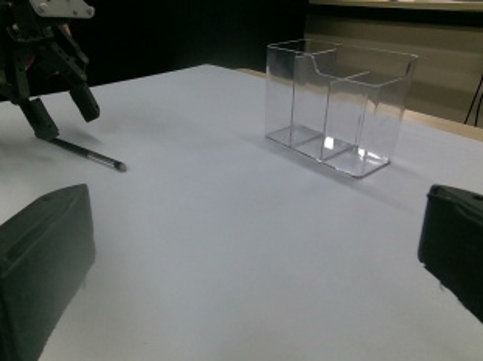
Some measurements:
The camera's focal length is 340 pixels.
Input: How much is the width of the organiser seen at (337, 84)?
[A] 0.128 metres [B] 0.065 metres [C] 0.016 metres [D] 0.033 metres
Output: A
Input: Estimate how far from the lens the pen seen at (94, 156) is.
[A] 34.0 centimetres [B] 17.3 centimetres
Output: A
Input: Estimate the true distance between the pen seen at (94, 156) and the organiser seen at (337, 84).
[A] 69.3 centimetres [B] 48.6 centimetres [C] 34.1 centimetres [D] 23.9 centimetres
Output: D
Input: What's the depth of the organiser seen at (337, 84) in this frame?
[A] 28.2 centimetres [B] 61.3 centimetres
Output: A
